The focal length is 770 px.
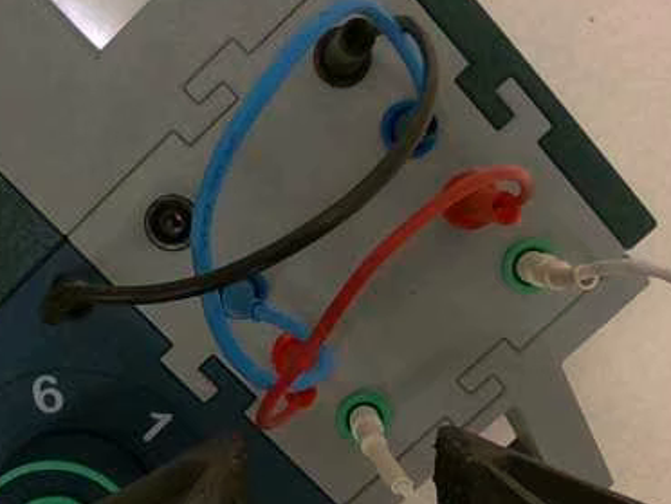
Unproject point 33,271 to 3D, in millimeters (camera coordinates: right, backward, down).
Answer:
(-74, -184, 5)

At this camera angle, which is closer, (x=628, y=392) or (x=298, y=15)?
(x=298, y=15)

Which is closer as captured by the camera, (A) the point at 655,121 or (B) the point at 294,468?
(B) the point at 294,468

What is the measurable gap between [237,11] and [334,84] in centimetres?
2.8

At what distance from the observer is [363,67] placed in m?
0.183

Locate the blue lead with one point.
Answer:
(210, 199)

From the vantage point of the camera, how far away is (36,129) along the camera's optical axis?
180 mm

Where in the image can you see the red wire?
(374,261)

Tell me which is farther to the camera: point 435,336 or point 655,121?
point 655,121

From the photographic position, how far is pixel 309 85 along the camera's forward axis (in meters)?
0.185

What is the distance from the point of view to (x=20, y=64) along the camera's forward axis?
0.586 feet

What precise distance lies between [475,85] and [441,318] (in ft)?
0.186

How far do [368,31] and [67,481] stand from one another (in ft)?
0.411

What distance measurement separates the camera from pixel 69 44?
179mm

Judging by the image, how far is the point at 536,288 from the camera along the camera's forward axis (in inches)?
7.62

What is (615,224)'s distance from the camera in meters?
0.197

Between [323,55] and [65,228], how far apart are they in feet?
0.242

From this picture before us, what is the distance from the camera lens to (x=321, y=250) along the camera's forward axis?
0.190 meters

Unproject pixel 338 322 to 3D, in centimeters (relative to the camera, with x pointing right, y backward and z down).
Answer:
(0.0, -19.2, 1.8)
